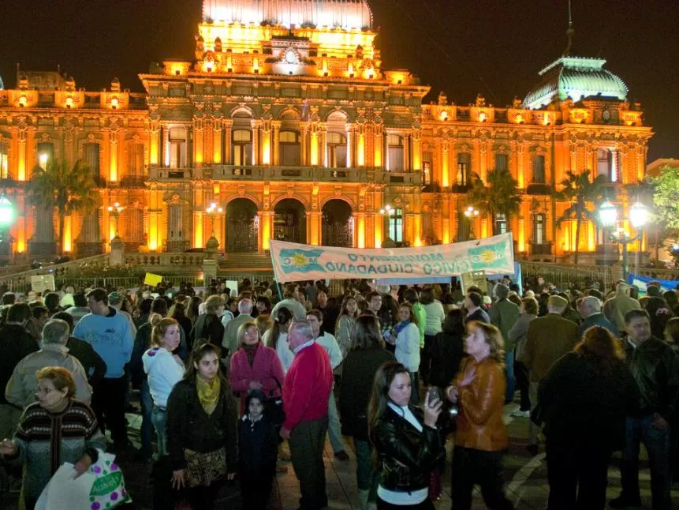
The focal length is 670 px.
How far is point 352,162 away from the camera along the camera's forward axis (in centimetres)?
4431

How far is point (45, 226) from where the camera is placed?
45.6 metres

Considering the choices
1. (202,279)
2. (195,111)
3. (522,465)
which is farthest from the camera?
(195,111)

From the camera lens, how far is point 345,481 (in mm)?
8472

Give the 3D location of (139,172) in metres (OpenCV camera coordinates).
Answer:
(-14.19, -5.84, 47.11)

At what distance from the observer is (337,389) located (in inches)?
527

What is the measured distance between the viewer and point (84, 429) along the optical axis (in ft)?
16.9

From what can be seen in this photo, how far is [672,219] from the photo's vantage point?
3371 centimetres

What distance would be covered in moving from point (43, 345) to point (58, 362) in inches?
10.6

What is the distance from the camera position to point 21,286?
29.1m

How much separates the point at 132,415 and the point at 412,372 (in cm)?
560

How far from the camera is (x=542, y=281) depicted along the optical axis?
75.6 ft

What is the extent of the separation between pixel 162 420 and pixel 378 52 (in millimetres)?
42802

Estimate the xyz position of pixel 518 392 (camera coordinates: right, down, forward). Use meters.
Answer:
(3.89, 3.00, 14.64)

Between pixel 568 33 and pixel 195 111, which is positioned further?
pixel 568 33

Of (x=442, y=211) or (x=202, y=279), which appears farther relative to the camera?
(x=442, y=211)

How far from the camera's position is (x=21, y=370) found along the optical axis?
6716 millimetres

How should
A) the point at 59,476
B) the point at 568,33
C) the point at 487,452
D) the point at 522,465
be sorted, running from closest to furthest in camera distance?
the point at 59,476 < the point at 487,452 < the point at 522,465 < the point at 568,33

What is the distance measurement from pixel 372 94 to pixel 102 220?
20.5 m

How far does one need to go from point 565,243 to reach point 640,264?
6103 mm

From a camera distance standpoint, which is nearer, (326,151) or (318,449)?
(318,449)

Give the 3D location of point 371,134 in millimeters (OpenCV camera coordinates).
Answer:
(2130, -7944, 44238)

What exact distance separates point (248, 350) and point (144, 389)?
228cm
